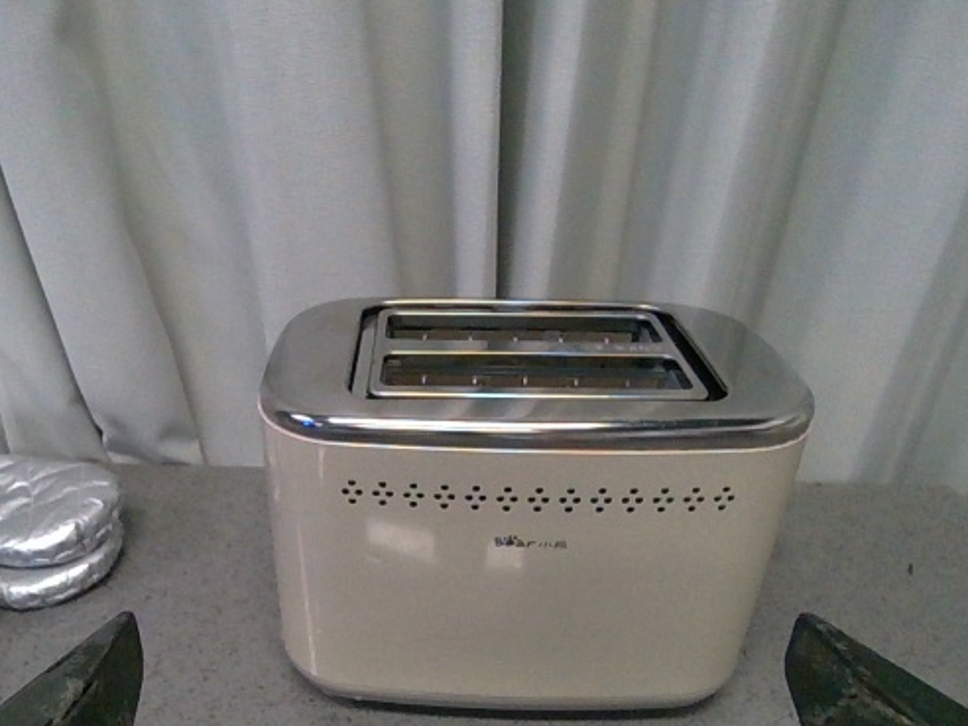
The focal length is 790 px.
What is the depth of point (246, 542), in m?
0.547
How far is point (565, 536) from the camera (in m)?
0.346
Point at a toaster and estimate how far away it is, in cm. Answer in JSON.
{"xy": [530, 496], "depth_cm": 33.7}
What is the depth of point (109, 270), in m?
0.542
